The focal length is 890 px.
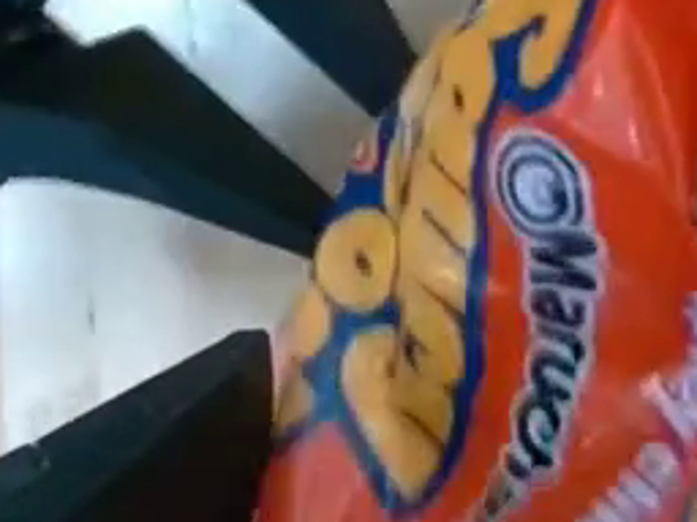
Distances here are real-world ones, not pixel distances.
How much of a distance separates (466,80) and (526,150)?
11 mm

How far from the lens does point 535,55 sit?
0.087 m

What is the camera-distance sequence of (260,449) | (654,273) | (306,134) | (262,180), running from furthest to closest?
(306,134) > (262,180) > (260,449) > (654,273)

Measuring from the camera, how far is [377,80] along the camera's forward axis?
0.158m

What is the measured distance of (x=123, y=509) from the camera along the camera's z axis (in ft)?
0.233

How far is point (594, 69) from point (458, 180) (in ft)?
0.062

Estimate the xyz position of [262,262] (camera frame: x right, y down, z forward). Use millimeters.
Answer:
(-18, 0, 196)

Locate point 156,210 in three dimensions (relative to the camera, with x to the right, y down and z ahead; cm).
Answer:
(-4.6, -1.3, 22.7)

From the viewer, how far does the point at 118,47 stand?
174 millimetres

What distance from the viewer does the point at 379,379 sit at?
96 millimetres

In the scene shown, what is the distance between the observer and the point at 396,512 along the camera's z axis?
0.092 m

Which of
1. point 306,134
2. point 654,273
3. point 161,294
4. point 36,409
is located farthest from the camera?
point 36,409

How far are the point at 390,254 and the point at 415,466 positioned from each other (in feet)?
0.076

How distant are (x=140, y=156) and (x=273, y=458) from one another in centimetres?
8.0

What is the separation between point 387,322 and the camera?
0.097 m

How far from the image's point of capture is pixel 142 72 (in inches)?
6.76

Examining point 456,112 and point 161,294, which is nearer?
point 456,112

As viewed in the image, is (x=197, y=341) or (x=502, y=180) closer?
(x=502, y=180)

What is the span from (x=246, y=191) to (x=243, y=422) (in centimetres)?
7.5

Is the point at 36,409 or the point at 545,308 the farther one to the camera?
the point at 36,409

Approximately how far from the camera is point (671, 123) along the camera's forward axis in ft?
0.259

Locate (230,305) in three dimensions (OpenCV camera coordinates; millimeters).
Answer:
(-25, 10, 201)
